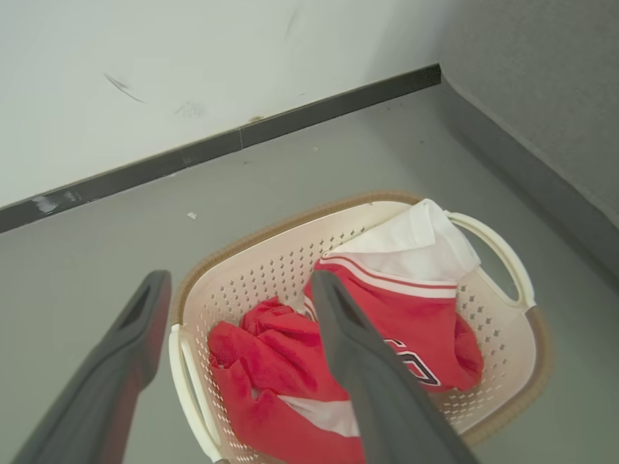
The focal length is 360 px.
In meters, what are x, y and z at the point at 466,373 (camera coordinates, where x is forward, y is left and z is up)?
(0.337, -0.139, -0.126)

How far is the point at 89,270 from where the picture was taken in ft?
1.544

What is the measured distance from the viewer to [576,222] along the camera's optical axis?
1.509 ft

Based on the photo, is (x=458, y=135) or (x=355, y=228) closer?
(x=355, y=228)

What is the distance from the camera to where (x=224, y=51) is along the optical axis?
0.474m

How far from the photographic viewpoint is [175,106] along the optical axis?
50.2 cm

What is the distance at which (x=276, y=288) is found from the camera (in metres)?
0.423

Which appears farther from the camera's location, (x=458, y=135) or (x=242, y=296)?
(x=458, y=135)

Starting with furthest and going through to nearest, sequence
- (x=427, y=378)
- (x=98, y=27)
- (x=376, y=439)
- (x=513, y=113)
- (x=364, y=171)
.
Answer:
(x=364, y=171), (x=513, y=113), (x=98, y=27), (x=427, y=378), (x=376, y=439)

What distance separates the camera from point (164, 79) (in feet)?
1.519

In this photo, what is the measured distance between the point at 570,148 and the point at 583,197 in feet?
0.182

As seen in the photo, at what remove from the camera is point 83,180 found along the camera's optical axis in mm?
515

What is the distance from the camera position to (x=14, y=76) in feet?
1.197

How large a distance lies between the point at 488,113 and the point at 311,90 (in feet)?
0.867

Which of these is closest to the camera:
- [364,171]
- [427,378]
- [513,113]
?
[427,378]

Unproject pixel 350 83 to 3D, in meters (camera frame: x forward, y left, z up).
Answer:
(0.627, -0.070, 0.256)

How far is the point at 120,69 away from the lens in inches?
16.65

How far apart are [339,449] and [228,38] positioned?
49.8 centimetres

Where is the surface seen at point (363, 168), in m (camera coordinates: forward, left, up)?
(0.604, -0.086, 0.104)

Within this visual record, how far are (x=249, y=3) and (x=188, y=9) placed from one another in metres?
0.082

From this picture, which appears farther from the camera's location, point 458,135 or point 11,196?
point 458,135

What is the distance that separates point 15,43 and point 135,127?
17.9 cm

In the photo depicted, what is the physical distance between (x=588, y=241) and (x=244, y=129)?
493 mm
